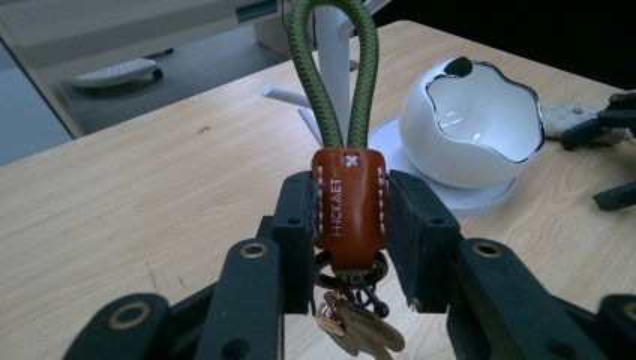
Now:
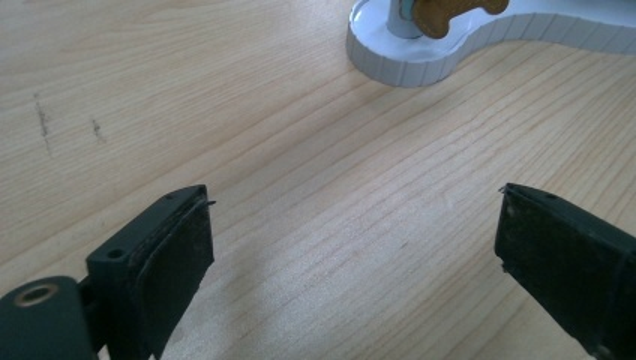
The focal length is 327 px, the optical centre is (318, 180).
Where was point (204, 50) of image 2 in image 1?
[235, 231]
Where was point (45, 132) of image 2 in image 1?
[154, 285]
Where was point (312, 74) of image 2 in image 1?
hidden
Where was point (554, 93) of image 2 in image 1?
hidden
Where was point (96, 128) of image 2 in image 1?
[181, 281]
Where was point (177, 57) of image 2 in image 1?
[221, 236]
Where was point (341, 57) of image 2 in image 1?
hidden
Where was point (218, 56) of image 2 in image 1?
[243, 234]
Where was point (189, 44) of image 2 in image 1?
[227, 227]
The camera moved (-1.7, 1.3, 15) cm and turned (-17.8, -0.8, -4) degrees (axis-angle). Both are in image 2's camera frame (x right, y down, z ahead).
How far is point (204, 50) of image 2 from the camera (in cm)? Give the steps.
Same point in image 1: (235, 231)
Lens distortion: small
Corrected for the turn = (235, 231) rotated by (17.8, 0.8, 4) degrees = (240, 123)
Shift in y = 123 - 50 = 73 px
Pixels from centre = 123 - 180 = -57 px
Depth = (focal length · move down - pixels from centre · move ahead) / shift = (327 · 1.3 - (-57) · 15) / 73 = (425.1 - (-855)) / 73 = 1280.1 / 73 = 17.5 cm
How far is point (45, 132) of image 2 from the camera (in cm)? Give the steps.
Same point in image 1: (154, 285)
Lens distortion: small
Corrected for the turn = (154, 285) rotated by (17.8, 0.8, 4) degrees = (163, 169)
Shift in x = 163 - 45 = 118 px
Pixels from centre = 163 - 318 = -155 px
Depth = (focal length · move right - pixels from centre · move ahead) / shift = (327 · (-1.7) - (-155) · 15) / 118 = (-555.9 - (-2325)) / 118 = 1769.1 / 118 = 15.0 cm
